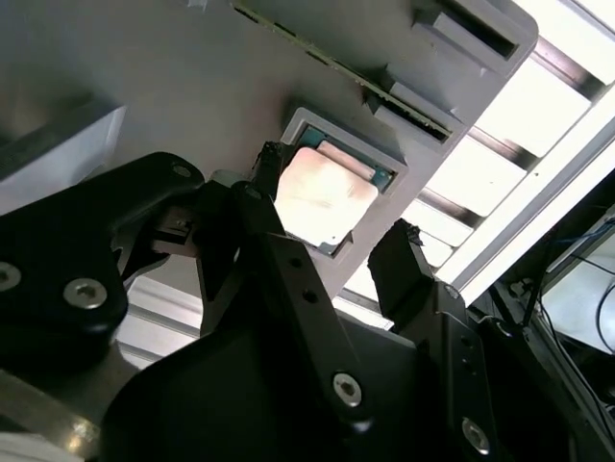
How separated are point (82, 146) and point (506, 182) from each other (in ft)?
0.651

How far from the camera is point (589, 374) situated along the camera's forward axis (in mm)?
1549

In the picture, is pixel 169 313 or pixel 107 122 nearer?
pixel 107 122

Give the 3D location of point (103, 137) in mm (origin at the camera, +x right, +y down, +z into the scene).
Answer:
(-90, -41, 169)

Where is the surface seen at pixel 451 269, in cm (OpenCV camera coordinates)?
(8.7, 2.4, 22.8)

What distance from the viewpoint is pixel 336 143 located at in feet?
0.548

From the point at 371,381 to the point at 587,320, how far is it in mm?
1502

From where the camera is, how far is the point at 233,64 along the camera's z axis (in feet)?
0.526

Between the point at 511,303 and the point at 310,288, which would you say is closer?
the point at 310,288

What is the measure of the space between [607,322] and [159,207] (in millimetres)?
1568

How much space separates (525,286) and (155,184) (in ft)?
4.618

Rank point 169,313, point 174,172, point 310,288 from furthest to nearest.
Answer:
point 169,313 → point 174,172 → point 310,288

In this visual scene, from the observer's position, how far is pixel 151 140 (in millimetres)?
179

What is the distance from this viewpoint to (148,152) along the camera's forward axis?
0.183 m

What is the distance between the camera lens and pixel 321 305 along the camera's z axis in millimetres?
79

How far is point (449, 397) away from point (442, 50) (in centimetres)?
13.7

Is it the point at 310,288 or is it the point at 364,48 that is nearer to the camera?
the point at 310,288

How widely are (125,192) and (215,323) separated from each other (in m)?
0.040

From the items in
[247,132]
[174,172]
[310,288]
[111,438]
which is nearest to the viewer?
[111,438]

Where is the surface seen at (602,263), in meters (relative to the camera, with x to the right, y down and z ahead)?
(0.868, 0.099, 1.101)

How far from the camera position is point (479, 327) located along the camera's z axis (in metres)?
0.110

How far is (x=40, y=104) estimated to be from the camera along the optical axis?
0.563 ft

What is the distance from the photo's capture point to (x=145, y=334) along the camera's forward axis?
26.1 centimetres
